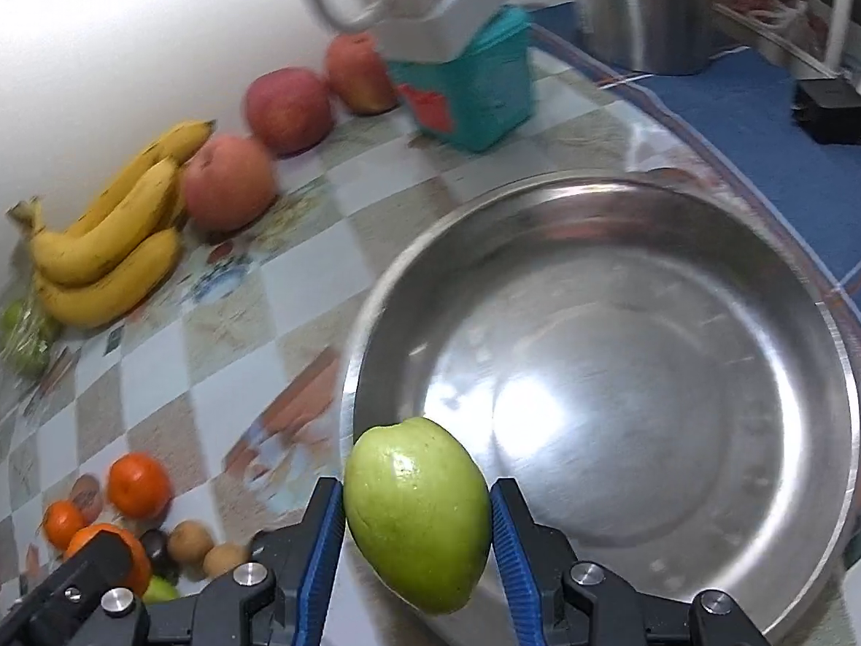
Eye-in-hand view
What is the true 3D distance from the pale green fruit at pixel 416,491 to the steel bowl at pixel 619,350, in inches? 5.4
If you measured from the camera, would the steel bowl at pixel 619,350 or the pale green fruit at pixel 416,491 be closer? pale green fruit
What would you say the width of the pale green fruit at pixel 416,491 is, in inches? 1.4
